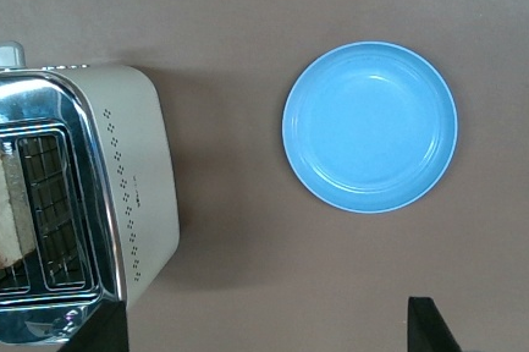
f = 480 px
Would a straight-line move of 70 cm from the gripper's fingertips be too short to reach the toaster @ <81, 126>? (yes/no)
No.
For the toaster @ <81, 126> to end up at the blue plate @ <372, 111>, does it shift right or left?
right
Considering only down and up in the image, which one brings the gripper closer to the blue plate @ <372, 111>?
up
